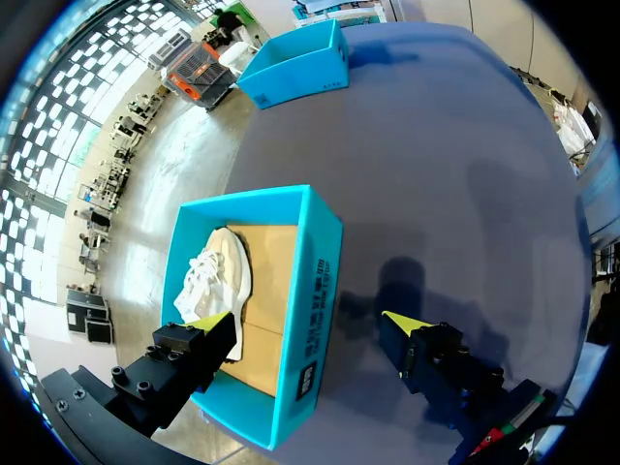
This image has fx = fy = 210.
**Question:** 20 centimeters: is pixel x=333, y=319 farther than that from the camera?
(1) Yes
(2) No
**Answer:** (1)

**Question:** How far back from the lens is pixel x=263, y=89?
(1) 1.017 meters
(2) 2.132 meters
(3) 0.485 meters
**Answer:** (3)

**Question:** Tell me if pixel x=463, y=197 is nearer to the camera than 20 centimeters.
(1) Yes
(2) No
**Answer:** (2)

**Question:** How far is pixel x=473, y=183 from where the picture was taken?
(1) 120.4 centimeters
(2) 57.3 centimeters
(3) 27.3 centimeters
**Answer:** (3)

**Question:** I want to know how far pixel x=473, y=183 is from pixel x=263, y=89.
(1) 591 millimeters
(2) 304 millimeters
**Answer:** (1)

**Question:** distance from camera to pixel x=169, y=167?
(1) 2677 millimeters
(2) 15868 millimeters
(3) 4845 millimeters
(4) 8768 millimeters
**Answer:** (1)

